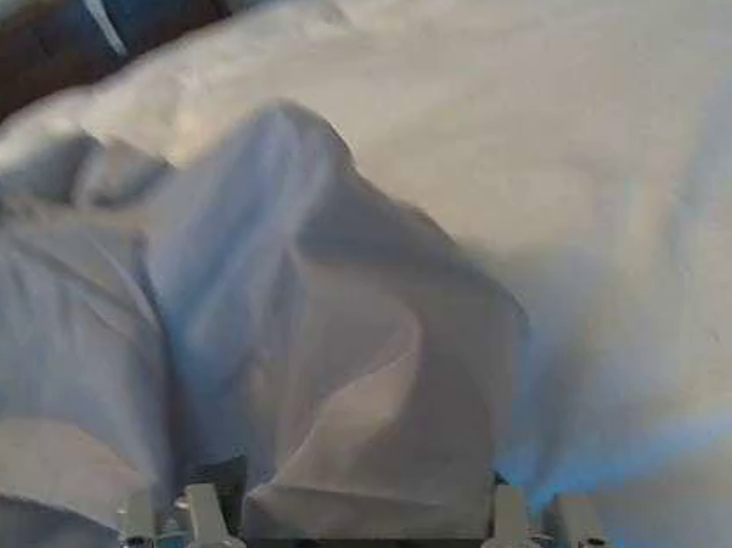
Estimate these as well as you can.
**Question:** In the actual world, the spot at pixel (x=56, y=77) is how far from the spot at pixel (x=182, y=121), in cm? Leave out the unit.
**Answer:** 239.2

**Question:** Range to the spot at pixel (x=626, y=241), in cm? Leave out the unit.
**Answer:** 30.8

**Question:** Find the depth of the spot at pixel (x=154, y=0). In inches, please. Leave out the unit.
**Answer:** 111.4

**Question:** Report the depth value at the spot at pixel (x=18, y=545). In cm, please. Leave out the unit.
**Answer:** 24.8

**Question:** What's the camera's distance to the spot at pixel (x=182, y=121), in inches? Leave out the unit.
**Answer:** 33.6

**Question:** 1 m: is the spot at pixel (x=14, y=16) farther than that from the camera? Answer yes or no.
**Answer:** Yes

